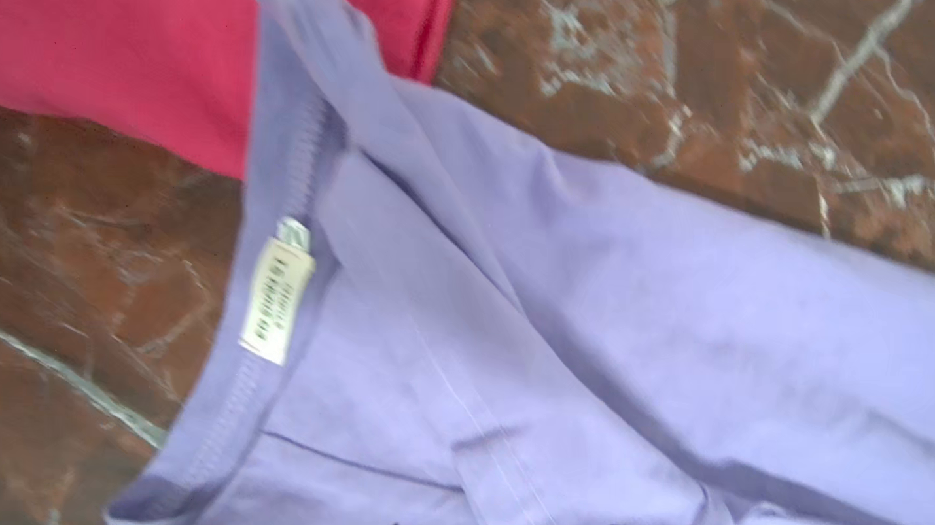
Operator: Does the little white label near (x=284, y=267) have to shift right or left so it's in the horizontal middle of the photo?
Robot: Right.
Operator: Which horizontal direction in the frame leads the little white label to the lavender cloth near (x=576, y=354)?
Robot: Right.
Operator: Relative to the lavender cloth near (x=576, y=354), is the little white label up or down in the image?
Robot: Up.
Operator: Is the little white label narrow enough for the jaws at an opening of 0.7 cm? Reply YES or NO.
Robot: NO.
